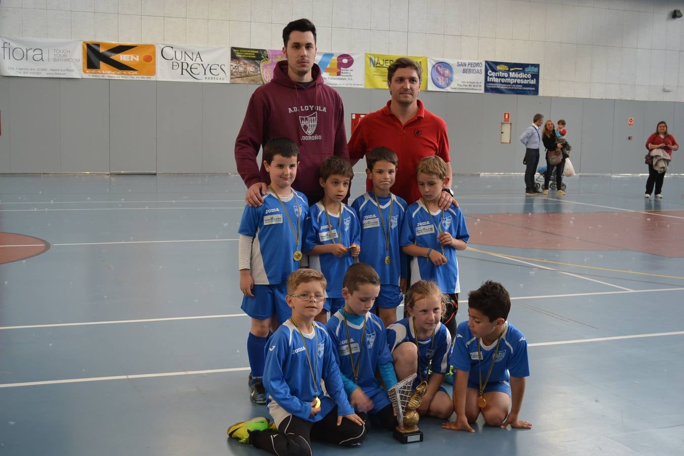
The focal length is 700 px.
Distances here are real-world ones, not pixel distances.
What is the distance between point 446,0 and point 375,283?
70.1ft

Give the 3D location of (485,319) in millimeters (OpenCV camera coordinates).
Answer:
(803, 511, 3922)

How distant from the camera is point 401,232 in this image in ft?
15.4

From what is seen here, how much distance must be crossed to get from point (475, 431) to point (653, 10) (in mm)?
26213

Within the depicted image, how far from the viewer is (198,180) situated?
19844 mm

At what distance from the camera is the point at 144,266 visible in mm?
8133

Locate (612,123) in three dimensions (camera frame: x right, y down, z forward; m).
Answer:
(10.11, -3.91, 26.19)

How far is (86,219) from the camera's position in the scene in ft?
38.1

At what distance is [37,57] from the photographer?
19.3 m

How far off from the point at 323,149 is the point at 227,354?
5.59 ft

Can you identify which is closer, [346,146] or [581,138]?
[346,146]

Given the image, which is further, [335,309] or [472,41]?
[472,41]

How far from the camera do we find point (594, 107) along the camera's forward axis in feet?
84.8

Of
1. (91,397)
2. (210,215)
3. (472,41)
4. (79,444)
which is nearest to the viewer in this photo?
(79,444)

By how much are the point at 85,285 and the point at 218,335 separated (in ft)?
7.32

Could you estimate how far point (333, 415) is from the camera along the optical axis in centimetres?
379

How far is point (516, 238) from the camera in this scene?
1084cm

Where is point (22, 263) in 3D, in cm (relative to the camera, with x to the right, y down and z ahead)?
(-366, 41, 803)

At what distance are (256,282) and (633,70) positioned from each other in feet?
83.2

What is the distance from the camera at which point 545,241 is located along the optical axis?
10.6 metres

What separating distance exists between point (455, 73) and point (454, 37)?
3.92ft

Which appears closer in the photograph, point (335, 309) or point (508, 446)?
point (508, 446)

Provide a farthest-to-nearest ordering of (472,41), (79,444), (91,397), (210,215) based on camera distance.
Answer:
(472,41)
(210,215)
(91,397)
(79,444)
